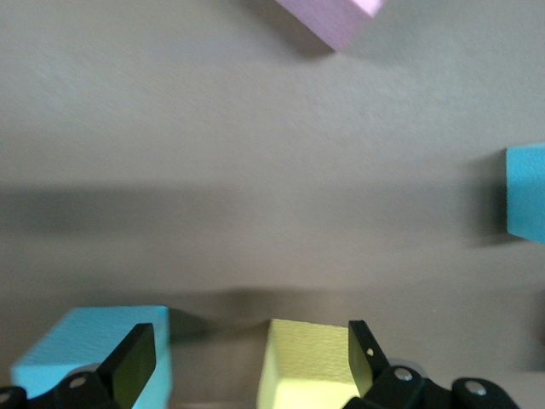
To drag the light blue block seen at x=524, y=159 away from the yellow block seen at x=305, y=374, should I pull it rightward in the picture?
Yes.
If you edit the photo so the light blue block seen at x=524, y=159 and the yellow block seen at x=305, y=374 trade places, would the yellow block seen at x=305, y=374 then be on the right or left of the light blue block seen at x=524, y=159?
Right.
